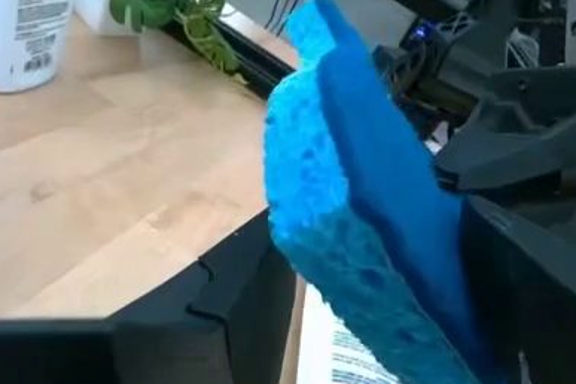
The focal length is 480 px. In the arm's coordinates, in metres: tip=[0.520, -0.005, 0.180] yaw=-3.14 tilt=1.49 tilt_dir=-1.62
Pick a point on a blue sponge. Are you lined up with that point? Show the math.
Blue sponge: pixel (365, 218)
Where the gripper would land if it went straight down: below the picture
Error right in the picture ≈ -0.015 m
Error up in the picture ≈ -0.032 m (measured in the arm's xy plane; from this camera angle, the point appears above the landing spot)
Picture right, in the arm's axes = (cos(yaw), sin(yaw)) = (cos(-3.14), sin(-3.14)) = (-1.000, -0.002)
Picture up, in the arm's axes = (-sin(yaw), cos(yaw)) = (0.002, -1.000)
Move = error right * picture right + error up * picture up = -0.015 * (-1.000, -0.002) + (-0.032) * (0.002, -1.000) = (0.015, 0.032) m
Target = tip + move = (0.520, -0.005) + (0.015, 0.032) = (0.535, 0.027) m
Distance to move = sqrt(0.015^2 + 0.032^2) = 0.035 m
Lined up (within 0.02 m)? 0.035 >= 0.02, so no
